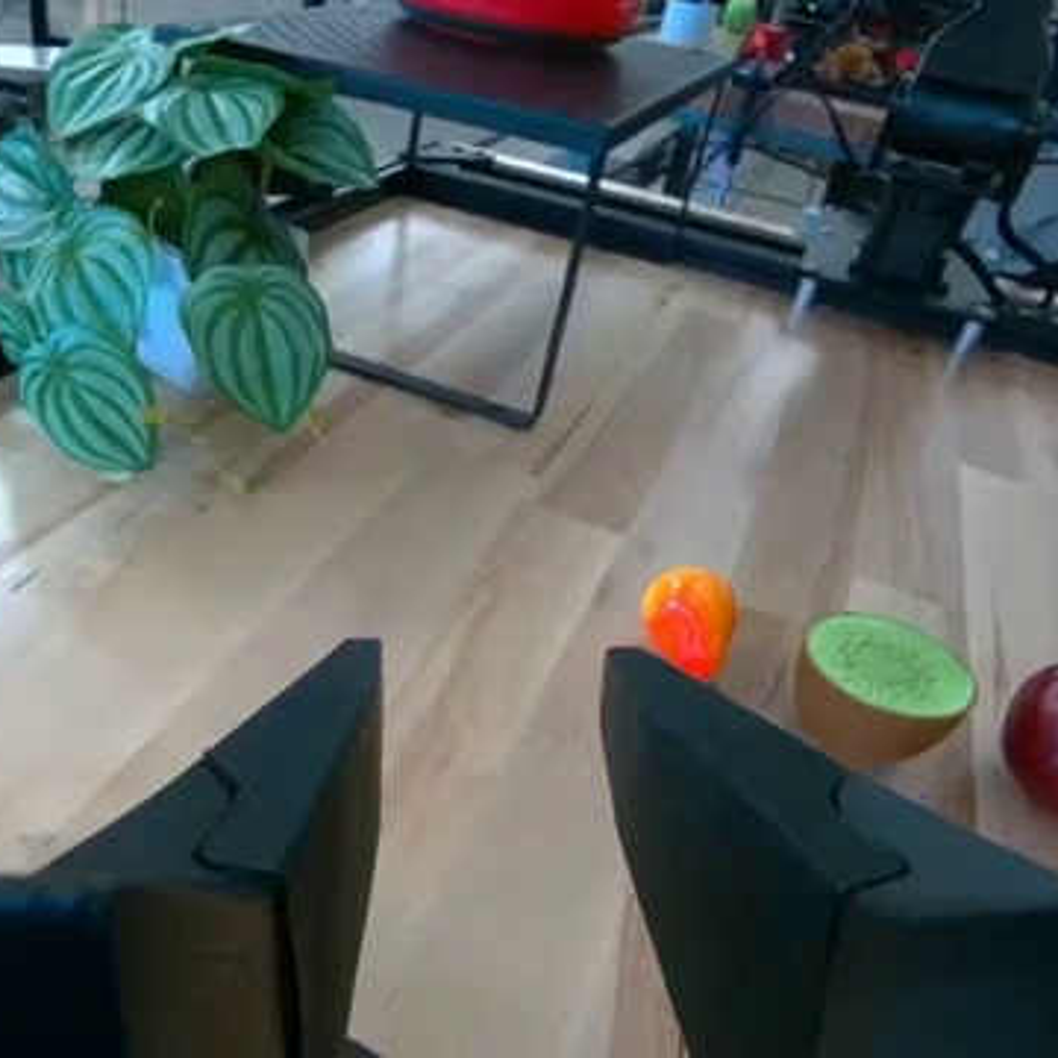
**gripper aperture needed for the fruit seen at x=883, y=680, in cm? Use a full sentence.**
The real-world width of the fruit seen at x=883, y=680 is close to 5.1 centimeters.

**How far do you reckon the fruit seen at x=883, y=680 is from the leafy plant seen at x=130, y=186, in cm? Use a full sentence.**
In the real scene, the fruit seen at x=883, y=680 and the leafy plant seen at x=130, y=186 are separated by 32.5 centimeters, point to point.

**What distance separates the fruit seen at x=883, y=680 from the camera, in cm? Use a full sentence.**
The estimated depth of the fruit seen at x=883, y=680 from the camera is 28.3 centimeters.

